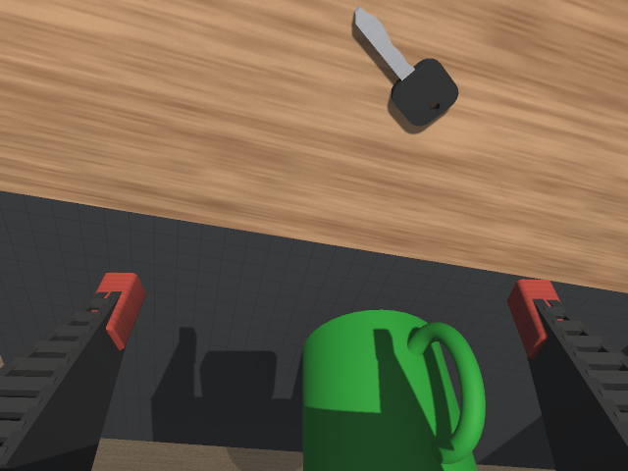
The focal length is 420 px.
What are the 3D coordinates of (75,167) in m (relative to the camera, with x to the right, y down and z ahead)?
(-0.102, -0.029, 0.177)

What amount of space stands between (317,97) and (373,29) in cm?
3.1

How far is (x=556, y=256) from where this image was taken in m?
0.221

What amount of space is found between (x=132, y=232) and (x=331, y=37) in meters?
0.128

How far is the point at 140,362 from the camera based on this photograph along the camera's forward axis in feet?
0.904

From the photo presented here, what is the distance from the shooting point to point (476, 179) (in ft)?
0.614

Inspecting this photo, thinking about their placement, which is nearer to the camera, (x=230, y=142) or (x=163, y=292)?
(x=230, y=142)

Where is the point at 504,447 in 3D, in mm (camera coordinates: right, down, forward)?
(177, 198, 386)

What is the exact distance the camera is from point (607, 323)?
10.31 inches

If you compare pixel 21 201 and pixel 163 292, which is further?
pixel 163 292

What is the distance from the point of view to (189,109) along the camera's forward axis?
0.162m

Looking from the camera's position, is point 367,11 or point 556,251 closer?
point 367,11

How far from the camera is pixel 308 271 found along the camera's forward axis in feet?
0.731

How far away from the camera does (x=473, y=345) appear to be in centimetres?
27.4

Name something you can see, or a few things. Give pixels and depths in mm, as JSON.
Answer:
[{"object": "mug", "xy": [389, 395], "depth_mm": 206}, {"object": "key", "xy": [412, 79], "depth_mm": 153}]

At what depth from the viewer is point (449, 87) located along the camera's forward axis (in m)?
0.155

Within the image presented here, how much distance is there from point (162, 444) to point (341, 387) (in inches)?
108.69

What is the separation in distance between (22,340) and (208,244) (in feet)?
0.488
